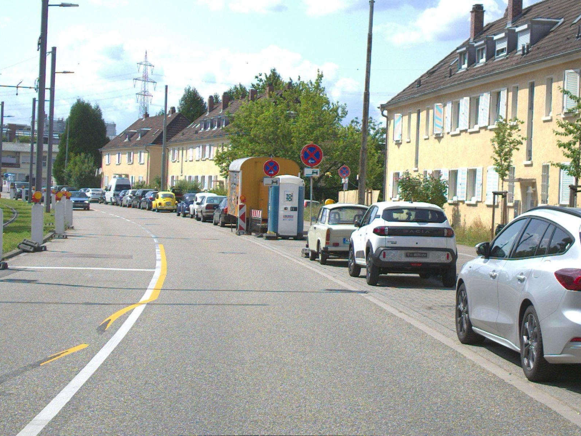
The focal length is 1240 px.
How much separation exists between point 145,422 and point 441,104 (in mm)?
50177

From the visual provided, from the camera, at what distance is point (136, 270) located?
79.1ft

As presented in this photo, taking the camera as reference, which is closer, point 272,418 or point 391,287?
point 272,418

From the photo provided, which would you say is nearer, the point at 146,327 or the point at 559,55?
the point at 146,327

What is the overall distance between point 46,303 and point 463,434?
9930 millimetres

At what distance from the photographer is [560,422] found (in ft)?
28.5

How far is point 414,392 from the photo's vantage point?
9876 mm

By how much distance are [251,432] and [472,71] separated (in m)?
47.5

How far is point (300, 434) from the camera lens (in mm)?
8169

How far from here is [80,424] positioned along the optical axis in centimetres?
834

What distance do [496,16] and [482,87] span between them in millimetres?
12166

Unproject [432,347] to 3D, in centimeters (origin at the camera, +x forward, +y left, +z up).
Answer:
(1286, -146, -133)

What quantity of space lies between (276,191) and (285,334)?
35207mm

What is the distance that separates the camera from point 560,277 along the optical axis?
9.99 metres

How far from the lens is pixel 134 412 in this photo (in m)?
8.80

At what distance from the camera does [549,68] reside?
4294 centimetres

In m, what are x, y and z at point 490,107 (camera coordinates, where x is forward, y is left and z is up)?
(50.68, -8.11, 4.46)

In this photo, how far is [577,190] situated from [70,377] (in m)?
31.1

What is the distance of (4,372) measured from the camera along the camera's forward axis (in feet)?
34.9

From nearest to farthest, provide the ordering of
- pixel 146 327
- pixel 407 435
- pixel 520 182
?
1. pixel 407 435
2. pixel 146 327
3. pixel 520 182

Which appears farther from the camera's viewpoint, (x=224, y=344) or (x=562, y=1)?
(x=562, y=1)

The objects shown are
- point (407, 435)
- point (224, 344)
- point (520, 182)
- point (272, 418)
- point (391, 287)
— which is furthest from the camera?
point (520, 182)

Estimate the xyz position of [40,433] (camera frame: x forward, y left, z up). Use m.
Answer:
(7.97, 1.61, -1.37)
